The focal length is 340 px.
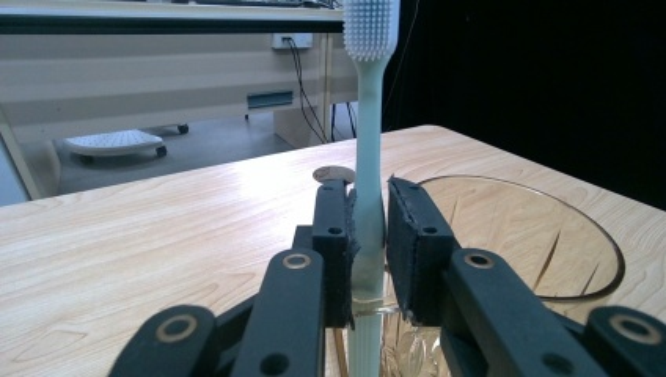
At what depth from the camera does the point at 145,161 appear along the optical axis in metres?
1.810

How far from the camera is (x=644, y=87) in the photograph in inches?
34.34

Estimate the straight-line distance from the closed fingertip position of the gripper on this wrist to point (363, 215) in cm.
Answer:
0.5

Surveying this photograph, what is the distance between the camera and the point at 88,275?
9.14 inches

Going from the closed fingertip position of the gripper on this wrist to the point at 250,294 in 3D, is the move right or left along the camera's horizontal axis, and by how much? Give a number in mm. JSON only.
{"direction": "left", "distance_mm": 64}

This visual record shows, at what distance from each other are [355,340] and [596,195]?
1.207 ft

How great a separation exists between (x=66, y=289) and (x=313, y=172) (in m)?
0.240

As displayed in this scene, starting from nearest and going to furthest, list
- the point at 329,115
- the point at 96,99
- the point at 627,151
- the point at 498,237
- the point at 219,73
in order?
1. the point at 498,237
2. the point at 627,151
3. the point at 96,99
4. the point at 219,73
5. the point at 329,115

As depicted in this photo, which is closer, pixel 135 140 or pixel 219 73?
pixel 219 73

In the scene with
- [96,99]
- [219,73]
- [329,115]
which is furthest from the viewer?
[329,115]

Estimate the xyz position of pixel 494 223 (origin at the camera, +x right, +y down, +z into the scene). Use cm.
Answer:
(7.8, 1.7, 16.5)

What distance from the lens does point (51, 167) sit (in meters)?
1.547

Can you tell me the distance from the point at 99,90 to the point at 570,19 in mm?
1540

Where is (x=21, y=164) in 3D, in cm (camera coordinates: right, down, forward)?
(-110.3, -8.7, 119.5)

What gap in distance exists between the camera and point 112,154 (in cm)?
175.3

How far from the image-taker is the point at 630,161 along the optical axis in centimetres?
92.7

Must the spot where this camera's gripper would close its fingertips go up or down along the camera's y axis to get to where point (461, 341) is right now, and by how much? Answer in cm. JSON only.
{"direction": "down", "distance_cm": 2.4}

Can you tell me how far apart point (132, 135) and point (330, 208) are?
209.4 centimetres

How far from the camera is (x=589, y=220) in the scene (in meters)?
0.131

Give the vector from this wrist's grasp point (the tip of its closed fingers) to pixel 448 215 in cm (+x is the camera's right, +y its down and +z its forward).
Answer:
(4.7, 0.6, 5.3)

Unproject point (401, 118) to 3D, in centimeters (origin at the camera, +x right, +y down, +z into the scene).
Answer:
(29.3, -30.2, 146.8)

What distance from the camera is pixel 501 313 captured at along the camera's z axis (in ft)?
0.184

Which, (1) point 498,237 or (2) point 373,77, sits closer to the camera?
(2) point 373,77

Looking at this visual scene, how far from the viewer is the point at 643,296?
0.234 meters

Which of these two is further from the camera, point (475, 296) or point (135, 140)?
point (135, 140)

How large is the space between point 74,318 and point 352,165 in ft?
0.951

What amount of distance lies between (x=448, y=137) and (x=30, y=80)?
1.321 meters
